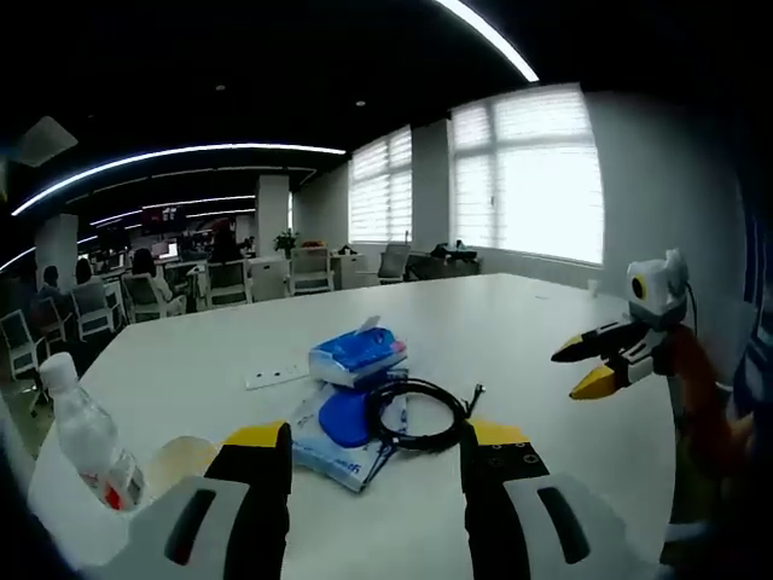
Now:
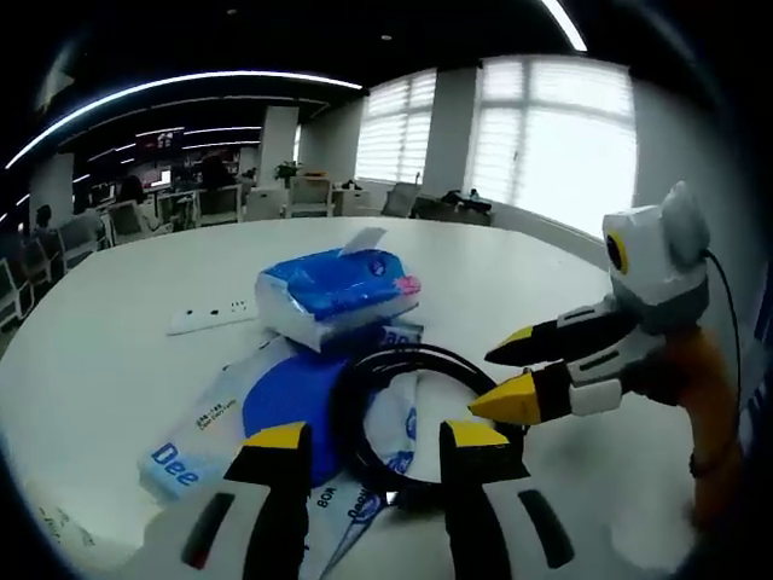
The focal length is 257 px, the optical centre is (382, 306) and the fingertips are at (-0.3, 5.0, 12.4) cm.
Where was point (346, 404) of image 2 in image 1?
[371, 410]
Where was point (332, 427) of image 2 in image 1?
[365, 419]
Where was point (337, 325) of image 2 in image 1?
[361, 373]
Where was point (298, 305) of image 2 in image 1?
[340, 365]
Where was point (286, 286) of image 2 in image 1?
[331, 356]
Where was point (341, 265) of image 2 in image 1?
[358, 340]
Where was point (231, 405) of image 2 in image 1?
[312, 416]
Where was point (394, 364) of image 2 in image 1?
[394, 390]
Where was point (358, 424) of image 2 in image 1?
[378, 418]
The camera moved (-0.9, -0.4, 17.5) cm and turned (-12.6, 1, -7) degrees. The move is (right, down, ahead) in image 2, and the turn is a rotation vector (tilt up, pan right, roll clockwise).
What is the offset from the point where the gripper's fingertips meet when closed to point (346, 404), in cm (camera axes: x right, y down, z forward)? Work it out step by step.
In image 1: (371, 410)
Lens distortion: small
With the camera's turn undone = (371, 410) rotated by (12.6, -1, 7) degrees = (359, 347)
Shift in y = 347 - 404 = -57 px
Pixels from centre = 347 - 306 = 41 px
Depth = (focal length · move down - pixels from centre · move ahead) / shift = (257 · (-0.4) - 41 · 17.5) / (-57) = (-102.8 - 717.5) / (-57) = -820.3 / (-57) = 14.4 cm
Right of the camera ≈ -2.2 cm
Down from the camera ≈ 5.8 cm
From the fingertips = (right, down, depth) - fingertips = (-2.2, 5.8, 14.4) - (-0.3, 5.0, 12.4) = (-1.9, 0.8, 2.0) cm
Would closing now pinch that exact spot? no
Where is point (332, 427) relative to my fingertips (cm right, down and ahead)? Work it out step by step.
In image 1: (365, 419)
Lens distortion: small
With the camera's turn undone = (365, 419) rotated by (12.6, -1, 7) degrees = (352, 354)
Shift in y = 354 - 427 = -73 px
Pixels from centre = 354 - 306 = 48 px
Depth = (focal length · move down - pixels from centre · move ahead) / shift = (257 · (-0.4) - 48 · 17.5) / (-73) = (-102.8 - 840) / (-73) = -942.8 / (-73) = 12.9 cm
Right of the camera ≈ -2.8 cm
Down from the camera ≈ 6.7 cm
From the fingertips = (right, down, depth) - fingertips = (-2.8, 6.7, 12.9) - (-0.3, 5.0, 12.4) = (-2.5, 1.7, 0.5) cm
Would closing now pinch that exact spot? maybe
